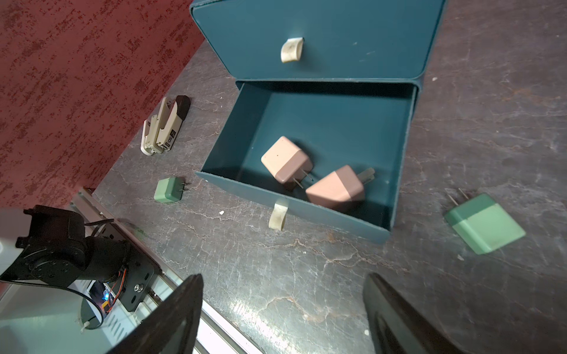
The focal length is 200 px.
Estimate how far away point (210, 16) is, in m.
0.170
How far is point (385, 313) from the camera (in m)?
0.077
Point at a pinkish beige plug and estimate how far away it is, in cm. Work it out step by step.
Location: (286, 161)
Opposite edges: (271, 146), (302, 178)
Size in pixels = √((302 − 271)² + (178 − 146)²) = 45 px
Actual size ≈ 5.0 cm
Depth = focal length × actual size / size in pixels = 200 × 5.0 / 45 = 22.2 cm
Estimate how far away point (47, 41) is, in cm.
43.4
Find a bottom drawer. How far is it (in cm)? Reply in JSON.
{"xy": [347, 122], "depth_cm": 23.7}
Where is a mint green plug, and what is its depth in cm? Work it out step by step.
Location: (170, 186)
Opposite edges: (165, 203), (172, 177)
Size in pixels = √((172 − 165)² + (203 − 177)²) = 27 px
Actual size ≈ 5.0 cm
Depth = focal length × actual size / size in pixels = 200 × 5.0 / 27 = 37.0 cm
